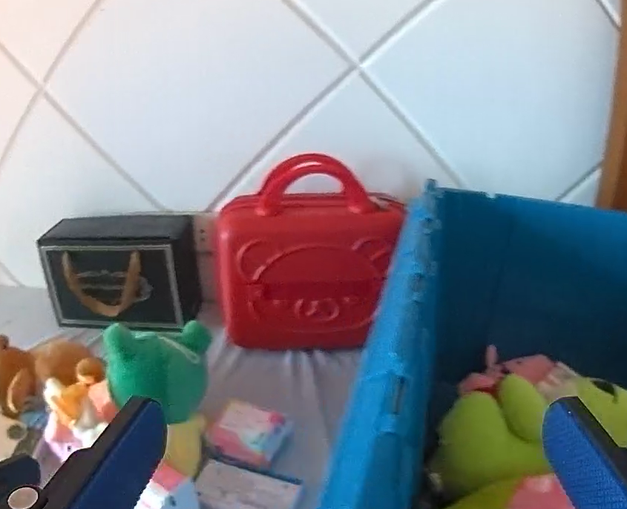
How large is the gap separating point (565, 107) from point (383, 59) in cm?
32.0

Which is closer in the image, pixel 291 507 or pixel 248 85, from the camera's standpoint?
pixel 291 507

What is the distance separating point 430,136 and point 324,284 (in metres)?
0.300

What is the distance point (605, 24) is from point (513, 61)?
19.6 centimetres

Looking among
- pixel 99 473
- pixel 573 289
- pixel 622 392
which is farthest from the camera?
pixel 573 289

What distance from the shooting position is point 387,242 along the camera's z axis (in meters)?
0.626

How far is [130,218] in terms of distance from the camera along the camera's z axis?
0.767m

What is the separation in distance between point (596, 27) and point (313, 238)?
596 millimetres

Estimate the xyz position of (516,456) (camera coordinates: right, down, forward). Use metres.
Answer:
(0.162, 0.165, 0.321)

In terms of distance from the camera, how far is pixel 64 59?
68.9cm

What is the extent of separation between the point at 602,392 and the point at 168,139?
28.54 inches

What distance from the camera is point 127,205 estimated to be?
803 millimetres

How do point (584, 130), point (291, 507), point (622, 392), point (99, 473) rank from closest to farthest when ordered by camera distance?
point (99, 473) < point (622, 392) < point (291, 507) < point (584, 130)

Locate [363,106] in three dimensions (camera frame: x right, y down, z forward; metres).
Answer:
(0.076, -0.236, 0.701)

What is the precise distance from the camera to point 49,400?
0.448m

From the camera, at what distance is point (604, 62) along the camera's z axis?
62.0cm

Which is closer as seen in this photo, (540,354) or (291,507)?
(291,507)

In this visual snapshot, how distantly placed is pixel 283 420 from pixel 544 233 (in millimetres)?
397

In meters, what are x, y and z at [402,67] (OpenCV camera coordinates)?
(0.135, -0.295, 0.668)

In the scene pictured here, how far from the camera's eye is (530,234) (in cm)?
52.4

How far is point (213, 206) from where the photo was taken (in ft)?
2.601

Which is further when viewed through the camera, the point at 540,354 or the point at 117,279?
the point at 117,279

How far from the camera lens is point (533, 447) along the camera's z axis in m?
0.326
